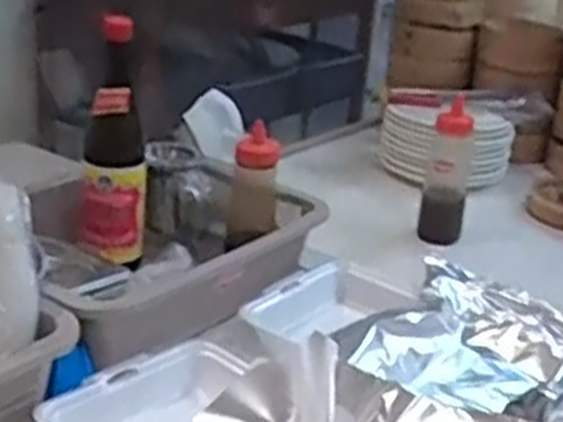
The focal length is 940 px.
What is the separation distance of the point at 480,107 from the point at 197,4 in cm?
63.7

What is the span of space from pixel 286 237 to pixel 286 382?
0.316 m

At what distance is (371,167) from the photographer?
55.55 inches

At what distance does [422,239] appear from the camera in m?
1.212

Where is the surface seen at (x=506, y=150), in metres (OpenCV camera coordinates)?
(0.340, -0.092, 1.407)

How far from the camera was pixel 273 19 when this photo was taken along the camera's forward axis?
9.005ft

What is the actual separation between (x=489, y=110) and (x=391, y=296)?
492 millimetres

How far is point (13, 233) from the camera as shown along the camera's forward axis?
0.778 m

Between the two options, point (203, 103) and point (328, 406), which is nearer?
point (328, 406)

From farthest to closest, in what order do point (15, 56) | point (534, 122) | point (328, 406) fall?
1. point (15, 56)
2. point (534, 122)
3. point (328, 406)

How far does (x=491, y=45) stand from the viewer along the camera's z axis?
147.2 centimetres

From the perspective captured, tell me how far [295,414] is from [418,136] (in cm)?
64.6

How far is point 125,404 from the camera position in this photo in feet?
2.784

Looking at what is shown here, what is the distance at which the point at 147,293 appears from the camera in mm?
923

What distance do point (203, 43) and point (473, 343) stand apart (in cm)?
103.2

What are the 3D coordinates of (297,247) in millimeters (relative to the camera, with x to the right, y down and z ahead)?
(19, 42, 1078)

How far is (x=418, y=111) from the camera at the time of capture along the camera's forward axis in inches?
52.64

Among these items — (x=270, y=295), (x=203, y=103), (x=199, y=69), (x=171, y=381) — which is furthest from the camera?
(x=199, y=69)

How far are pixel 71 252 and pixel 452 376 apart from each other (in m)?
0.416

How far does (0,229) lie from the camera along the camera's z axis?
0.765m

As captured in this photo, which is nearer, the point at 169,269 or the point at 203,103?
the point at 169,269

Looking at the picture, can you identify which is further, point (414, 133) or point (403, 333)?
point (414, 133)

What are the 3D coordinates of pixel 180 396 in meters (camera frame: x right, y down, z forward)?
(-0.094, 0.172, 0.878)
